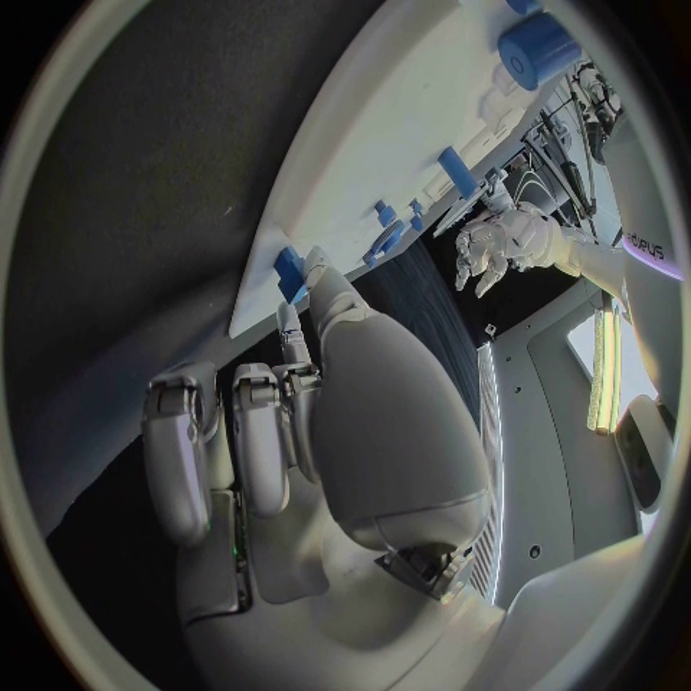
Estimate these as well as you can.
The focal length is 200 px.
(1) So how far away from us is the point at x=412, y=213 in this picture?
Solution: About 0.291 meters
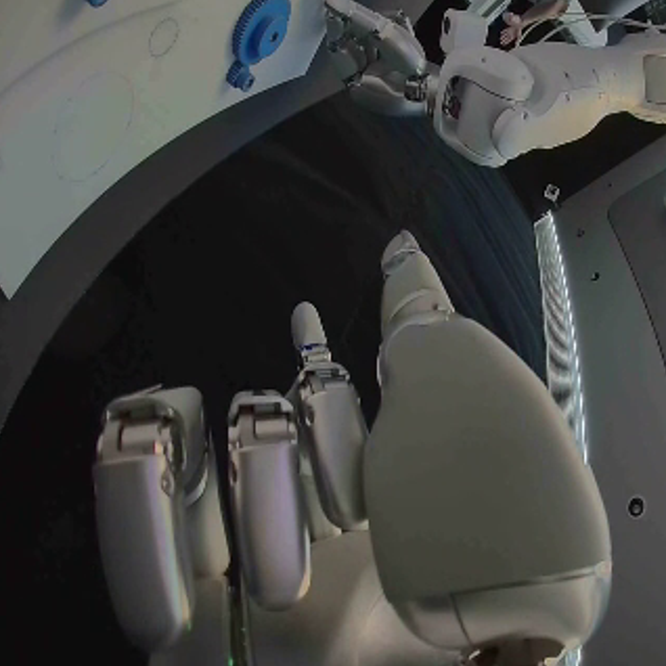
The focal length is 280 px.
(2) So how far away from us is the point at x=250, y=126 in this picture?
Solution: About 0.355 meters
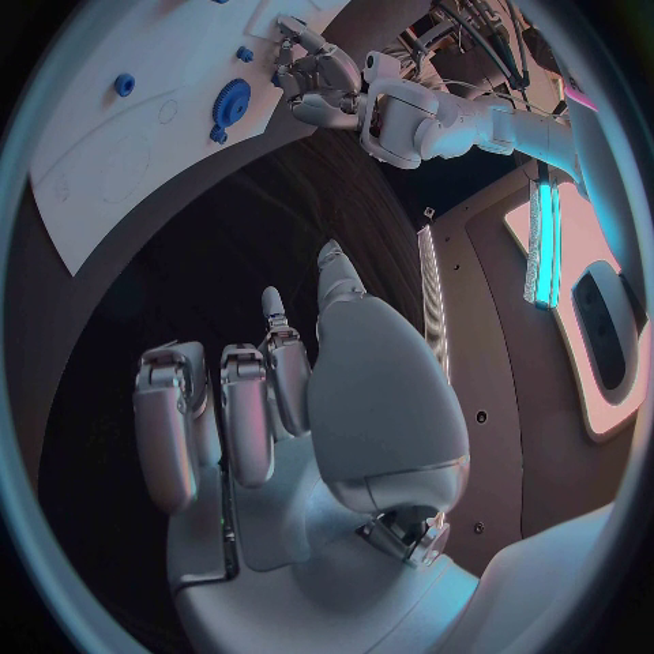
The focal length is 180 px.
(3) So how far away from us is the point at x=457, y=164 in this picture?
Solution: About 1.739 meters
